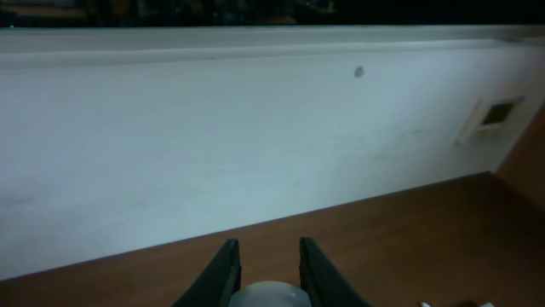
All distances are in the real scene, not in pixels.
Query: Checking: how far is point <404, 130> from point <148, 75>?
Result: approximately 0.502 m
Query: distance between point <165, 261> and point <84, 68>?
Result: approximately 0.360 m
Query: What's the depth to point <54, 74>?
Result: approximately 0.324 m
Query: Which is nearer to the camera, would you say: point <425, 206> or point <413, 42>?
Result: point <413, 42>
